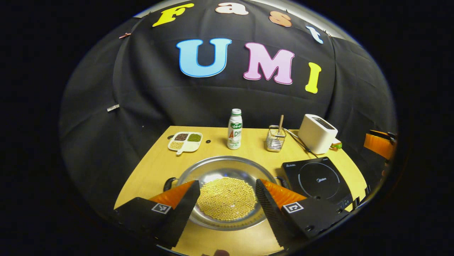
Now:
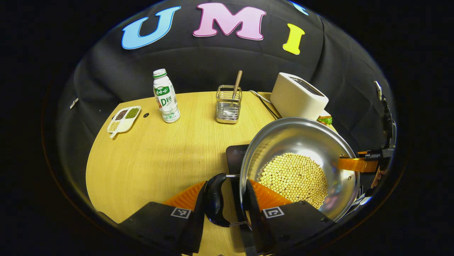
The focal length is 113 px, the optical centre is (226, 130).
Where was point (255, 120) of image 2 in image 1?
[291, 150]
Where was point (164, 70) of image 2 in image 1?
[239, 111]
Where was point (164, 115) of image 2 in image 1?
[231, 143]
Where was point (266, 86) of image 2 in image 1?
[294, 124]
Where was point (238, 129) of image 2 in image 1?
[281, 156]
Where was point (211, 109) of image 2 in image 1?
[261, 141]
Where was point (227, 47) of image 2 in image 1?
[267, 91]
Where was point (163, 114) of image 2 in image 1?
[231, 142]
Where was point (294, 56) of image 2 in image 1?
[313, 94]
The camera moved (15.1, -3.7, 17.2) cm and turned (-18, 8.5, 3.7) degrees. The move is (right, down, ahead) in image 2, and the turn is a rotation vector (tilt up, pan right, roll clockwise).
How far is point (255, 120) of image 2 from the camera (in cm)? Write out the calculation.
Match in image 1: (291, 150)
Lens distortion: too large to triangulate
Estimated depth ≈ 39.3 cm
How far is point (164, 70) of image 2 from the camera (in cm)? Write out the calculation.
Match in image 1: (239, 111)
Lens distortion: too large to triangulate
Estimated depth ≈ 23.8 cm
